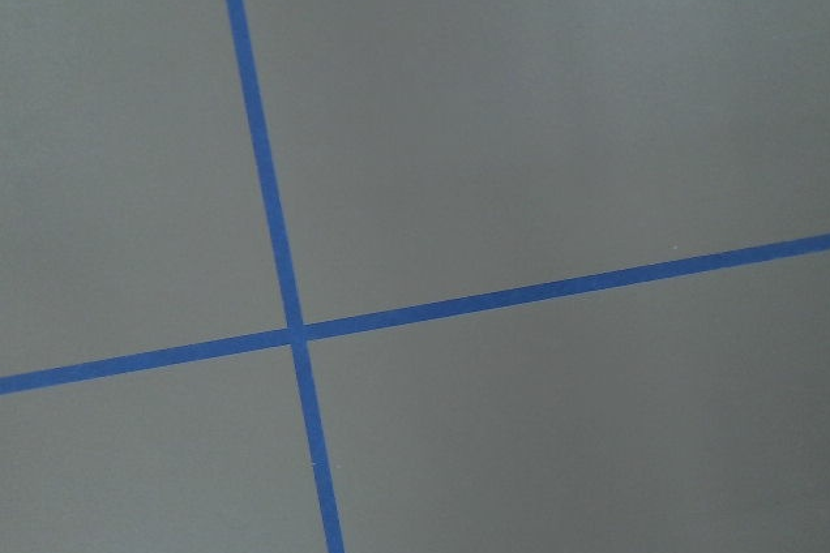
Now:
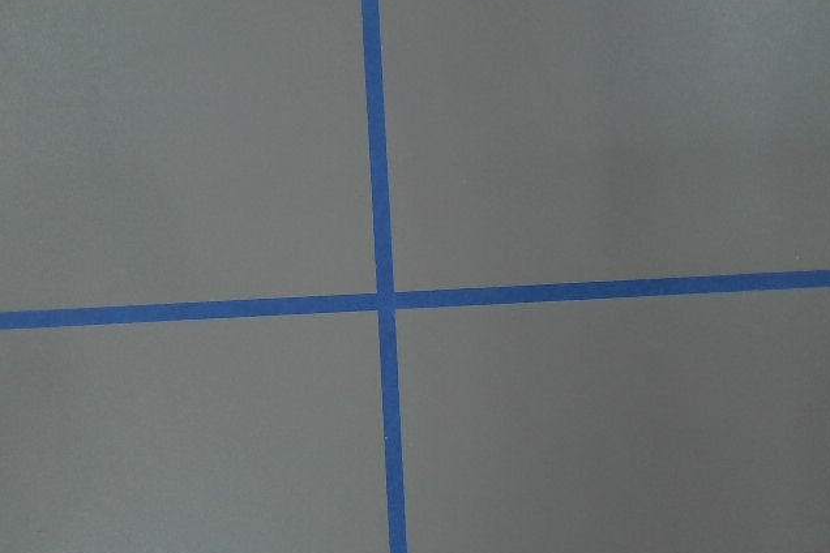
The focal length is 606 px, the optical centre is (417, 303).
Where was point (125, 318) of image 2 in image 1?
[45, 382]
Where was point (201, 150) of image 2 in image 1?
[99, 211]
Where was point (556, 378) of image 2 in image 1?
[467, 387]
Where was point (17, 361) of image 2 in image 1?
out of view
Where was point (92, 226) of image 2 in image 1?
[0, 297]
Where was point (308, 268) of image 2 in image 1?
[218, 312]
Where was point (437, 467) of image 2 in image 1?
[366, 485]
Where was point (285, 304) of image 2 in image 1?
[200, 349]
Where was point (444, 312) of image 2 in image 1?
[354, 338]
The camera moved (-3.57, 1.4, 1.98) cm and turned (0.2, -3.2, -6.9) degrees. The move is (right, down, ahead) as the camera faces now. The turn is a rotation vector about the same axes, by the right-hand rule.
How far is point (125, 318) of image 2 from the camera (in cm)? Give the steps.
Same point in image 1: (45, 382)
Lens distortion: small
Corrected for the turn = (45, 382) rotated by (-0.2, 3.2, 6.9) degrees = (83, 340)
Disparity in x = 83 − 125 = -42 px
Pixels from centre = 83 − 417 = -334 px
Depth = (focal length × move right − pixels from centre × move ahead) / disparity = (606 × (-3.57) − (-334) × 1.98) / (-42) = (-2163.42 − (-661.32)) / (-42) = -1502.1 / (-42) = 35.8 cm
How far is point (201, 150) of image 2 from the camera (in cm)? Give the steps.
Same point in image 1: (99, 211)
Lens distortion: small
Corrected for the turn = (99, 211) rotated by (-0.2, 3.2, 6.9) degrees = (154, 181)
Disparity in x = 154 − 201 = -47 px
Pixels from centre = 154 − 417 = -263 px
Depth = (focal length × move right − pixels from centre × move ahead) / disparity = (606 × (-3.57) − (-263) × 1.98) / (-47) = (-2163.42 − (-520.74)) / (-47) = -1642.68 / (-47) = 35.0 cm
